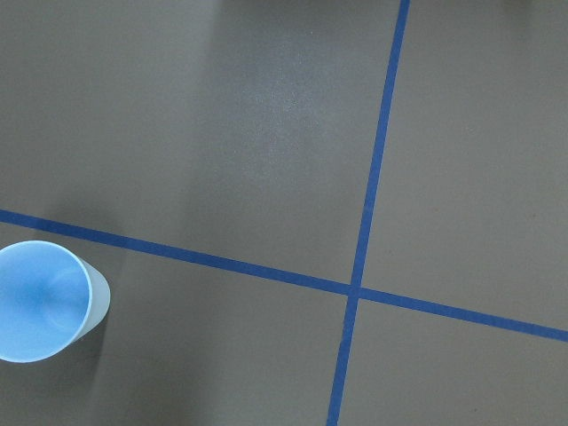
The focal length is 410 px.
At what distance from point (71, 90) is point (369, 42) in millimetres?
293

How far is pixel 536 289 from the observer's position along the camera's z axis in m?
0.398

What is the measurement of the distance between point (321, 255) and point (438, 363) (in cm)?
14.5

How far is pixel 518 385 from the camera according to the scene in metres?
0.379

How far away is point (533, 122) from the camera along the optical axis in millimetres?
430

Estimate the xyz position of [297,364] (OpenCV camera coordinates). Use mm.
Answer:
(12, 133, 357)

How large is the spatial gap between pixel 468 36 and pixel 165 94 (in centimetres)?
32.3

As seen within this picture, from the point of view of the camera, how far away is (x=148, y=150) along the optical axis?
373mm

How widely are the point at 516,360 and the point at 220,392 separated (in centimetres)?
27.4

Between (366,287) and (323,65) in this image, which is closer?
(366,287)

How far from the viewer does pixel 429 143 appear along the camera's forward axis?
0.410 m

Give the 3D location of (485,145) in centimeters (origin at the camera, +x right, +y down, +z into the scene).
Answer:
(20.5, -6.8, 41.8)

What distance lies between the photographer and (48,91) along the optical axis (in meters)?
0.370

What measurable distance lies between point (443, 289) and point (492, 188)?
116 mm

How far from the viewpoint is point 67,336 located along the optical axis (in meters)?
0.333

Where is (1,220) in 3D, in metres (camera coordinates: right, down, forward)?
(-0.240, 0.008, 0.347)

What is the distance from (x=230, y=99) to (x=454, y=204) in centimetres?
24.1

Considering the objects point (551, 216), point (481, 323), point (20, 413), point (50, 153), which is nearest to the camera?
point (20, 413)

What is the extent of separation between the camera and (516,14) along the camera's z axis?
0.452 meters

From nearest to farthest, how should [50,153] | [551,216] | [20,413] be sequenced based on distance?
[20,413] < [50,153] < [551,216]

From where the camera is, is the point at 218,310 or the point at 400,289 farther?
the point at 400,289

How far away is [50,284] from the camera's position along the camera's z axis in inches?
13.39

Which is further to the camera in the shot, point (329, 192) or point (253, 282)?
point (329, 192)
